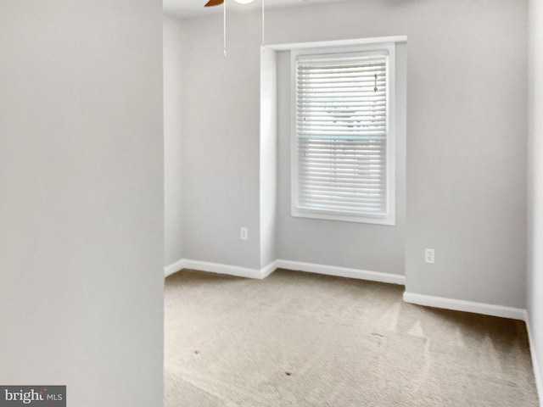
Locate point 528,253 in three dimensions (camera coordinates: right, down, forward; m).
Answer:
(1.81, 0.35, 3.37)

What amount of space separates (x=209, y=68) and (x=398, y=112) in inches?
71.8

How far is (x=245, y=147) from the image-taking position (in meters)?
4.54

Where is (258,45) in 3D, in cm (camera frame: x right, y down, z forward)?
(-12, -145, 440)

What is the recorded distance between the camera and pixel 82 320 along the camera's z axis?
1202mm

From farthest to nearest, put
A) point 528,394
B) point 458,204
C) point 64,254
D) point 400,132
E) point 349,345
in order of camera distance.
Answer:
point 400,132 → point 458,204 → point 349,345 → point 528,394 → point 64,254

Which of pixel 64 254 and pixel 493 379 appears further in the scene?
pixel 493 379

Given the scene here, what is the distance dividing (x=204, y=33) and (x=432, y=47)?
2137mm

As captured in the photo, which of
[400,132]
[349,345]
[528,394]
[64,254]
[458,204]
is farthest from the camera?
[400,132]

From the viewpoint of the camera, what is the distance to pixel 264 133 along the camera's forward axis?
14.9 ft

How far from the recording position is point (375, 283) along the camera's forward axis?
443 centimetres

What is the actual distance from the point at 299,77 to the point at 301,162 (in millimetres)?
822

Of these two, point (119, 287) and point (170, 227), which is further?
point (170, 227)

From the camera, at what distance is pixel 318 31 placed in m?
4.15

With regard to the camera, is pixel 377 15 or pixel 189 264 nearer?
pixel 377 15

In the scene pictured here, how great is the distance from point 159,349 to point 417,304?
9.37ft

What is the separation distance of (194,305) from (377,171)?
2.03 meters

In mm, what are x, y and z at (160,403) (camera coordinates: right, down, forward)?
(-345, 622, 1489)

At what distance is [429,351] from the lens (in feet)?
9.95

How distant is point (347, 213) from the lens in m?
4.58

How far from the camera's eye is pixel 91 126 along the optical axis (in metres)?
1.20

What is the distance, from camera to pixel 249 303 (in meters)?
3.92

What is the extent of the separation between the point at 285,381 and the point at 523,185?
2.26 meters
